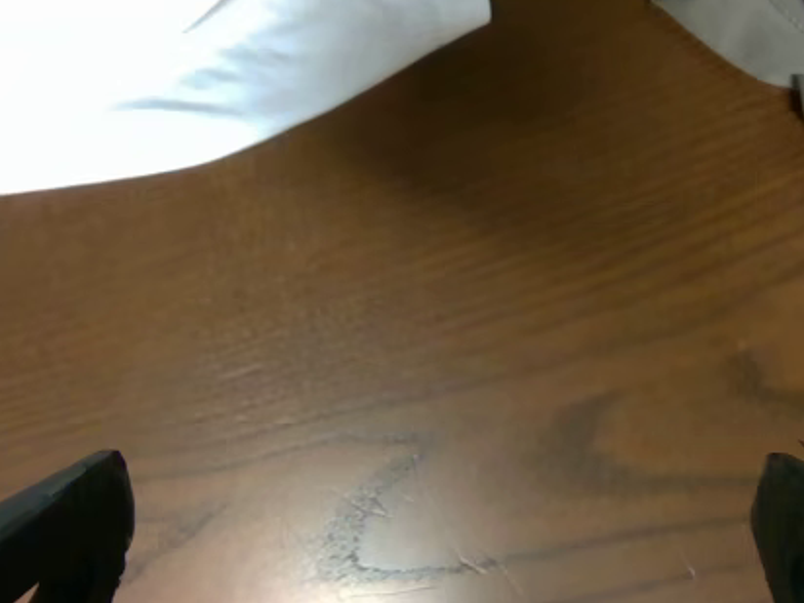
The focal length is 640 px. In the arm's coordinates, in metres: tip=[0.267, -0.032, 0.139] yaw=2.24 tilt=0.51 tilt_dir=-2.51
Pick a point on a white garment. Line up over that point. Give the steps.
White garment: pixel (57, 53)
Where the gripper would land: (432, 394)
Error right in the picture ≈ -0.149 m
Error up in the picture ≈ 0.133 m
Picture right, in the arm's axes = (cos(yaw), sin(yaw)) = (cos(2.24), sin(2.24)) = (-0.620, 0.784)
Picture up, in the arm's axes = (-sin(yaw), cos(yaw)) = (-0.784, -0.620)
Move = error right * picture right + error up * picture up = -0.149 * (-0.620, 0.784) + 0.133 * (-0.784, -0.620) = (-0.012, -0.199) m
New position = tip + move = (0.267, -0.032) + (-0.012, -0.199) = (0.255, -0.231) m
Distance to move = sqrt((-0.012)^2 + (-0.199)^2) = 0.199 m
Lined up before the move (within 0.02 m)? 0.199 >= 0.02, so no
